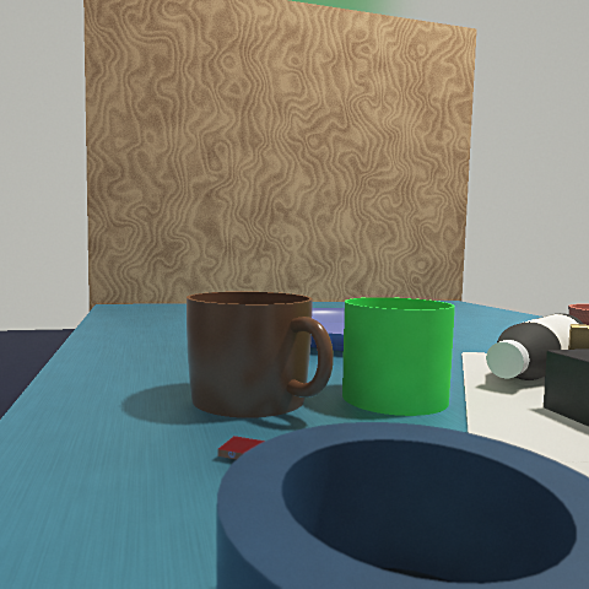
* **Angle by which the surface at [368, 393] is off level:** 89°
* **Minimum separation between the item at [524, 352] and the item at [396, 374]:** 4.7 centimeters
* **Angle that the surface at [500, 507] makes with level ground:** 90°
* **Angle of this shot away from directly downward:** 84°
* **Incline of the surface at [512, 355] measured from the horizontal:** 89°
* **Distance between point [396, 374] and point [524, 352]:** 12.9 centimeters
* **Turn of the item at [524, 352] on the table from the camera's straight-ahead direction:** 42°
